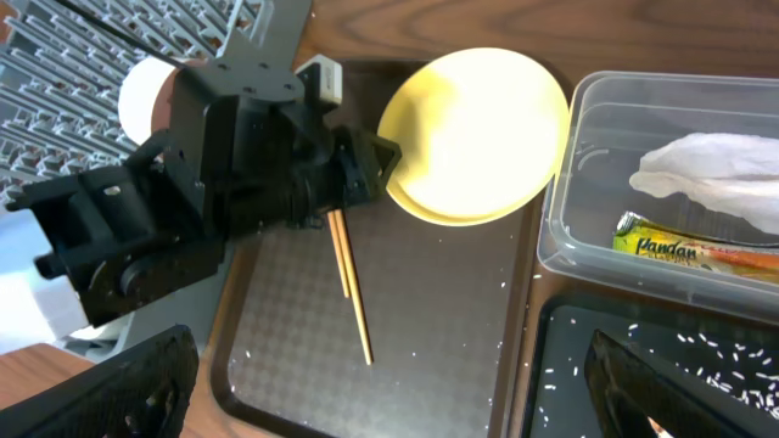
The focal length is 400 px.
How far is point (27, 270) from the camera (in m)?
0.172
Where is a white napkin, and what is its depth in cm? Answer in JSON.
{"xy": [718, 168], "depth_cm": 29.7}
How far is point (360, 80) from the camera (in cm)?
46.1
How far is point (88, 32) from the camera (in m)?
0.619
